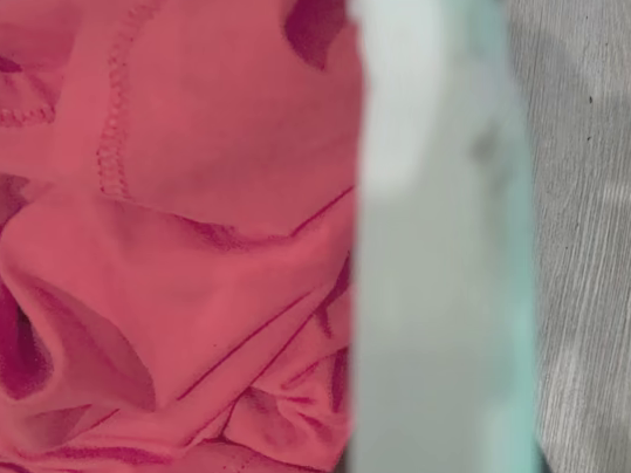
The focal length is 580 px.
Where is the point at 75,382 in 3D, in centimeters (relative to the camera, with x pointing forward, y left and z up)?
(17.3, 6.6, -4.1)

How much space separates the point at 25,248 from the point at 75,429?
0.199ft

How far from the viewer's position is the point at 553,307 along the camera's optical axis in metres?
0.400

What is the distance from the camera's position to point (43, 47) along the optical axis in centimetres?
16.3

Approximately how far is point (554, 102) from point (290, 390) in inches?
12.89

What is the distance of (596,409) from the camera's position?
0.375 meters

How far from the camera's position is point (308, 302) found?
0.163m

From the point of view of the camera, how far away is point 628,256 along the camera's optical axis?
1.258 feet

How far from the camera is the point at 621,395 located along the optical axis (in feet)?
1.209

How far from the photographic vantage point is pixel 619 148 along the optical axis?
1.284 feet

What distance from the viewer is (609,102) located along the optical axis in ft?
1.293

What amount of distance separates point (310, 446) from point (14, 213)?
0.350 feet

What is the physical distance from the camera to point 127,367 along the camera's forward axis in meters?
0.178

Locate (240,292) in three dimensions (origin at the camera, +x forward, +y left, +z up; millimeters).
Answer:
(157, 19, -15)

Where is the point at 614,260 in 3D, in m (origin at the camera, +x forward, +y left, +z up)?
(0.387, -0.214, -0.016)
